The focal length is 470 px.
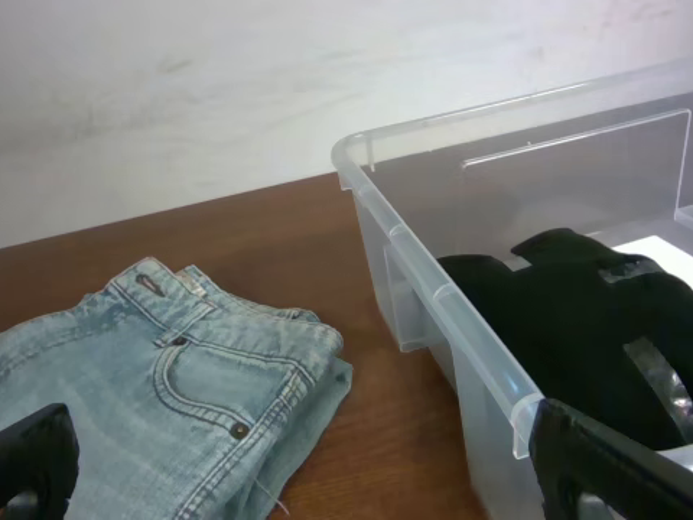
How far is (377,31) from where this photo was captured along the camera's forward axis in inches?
22.17

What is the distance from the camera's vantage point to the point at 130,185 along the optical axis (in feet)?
1.920

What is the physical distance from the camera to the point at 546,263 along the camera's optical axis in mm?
312

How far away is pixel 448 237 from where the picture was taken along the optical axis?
39.5cm

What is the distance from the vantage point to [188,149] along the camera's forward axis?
1.902 feet

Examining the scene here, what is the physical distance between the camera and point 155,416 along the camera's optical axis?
0.857 ft

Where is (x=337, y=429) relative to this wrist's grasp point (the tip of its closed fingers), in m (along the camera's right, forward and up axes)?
(0.002, 0.201, -0.073)

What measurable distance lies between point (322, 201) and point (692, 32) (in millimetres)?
548

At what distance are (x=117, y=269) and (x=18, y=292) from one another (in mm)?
113

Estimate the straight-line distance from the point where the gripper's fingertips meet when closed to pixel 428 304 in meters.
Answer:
0.121

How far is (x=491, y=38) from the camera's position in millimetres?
600

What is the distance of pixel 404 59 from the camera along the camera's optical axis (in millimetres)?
588

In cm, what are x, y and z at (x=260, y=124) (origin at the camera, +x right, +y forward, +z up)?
(-11.0, 58.6, 17.1)

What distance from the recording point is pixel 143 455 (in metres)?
0.234

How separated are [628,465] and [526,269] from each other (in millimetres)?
251

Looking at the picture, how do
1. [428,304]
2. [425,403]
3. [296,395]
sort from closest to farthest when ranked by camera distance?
[428,304] → [296,395] → [425,403]

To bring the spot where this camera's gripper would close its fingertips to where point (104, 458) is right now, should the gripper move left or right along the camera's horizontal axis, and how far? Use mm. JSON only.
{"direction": "left", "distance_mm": 120}

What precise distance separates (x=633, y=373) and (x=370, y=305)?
20.2 cm

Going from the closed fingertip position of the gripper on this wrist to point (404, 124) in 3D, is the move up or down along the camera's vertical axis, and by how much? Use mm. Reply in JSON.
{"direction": "up", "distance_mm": 131}

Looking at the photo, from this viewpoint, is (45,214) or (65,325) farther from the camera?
(45,214)

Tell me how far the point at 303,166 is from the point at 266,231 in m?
0.144

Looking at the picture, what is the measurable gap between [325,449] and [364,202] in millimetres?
150

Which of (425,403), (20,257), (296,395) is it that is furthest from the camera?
(20,257)

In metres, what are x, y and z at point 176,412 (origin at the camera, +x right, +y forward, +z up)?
(-0.097, 0.259, -0.087)

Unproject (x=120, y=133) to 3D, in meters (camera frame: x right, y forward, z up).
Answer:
(-0.277, 0.551, 0.155)

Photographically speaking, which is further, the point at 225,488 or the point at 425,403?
the point at 425,403

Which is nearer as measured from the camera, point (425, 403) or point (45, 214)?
point (425, 403)
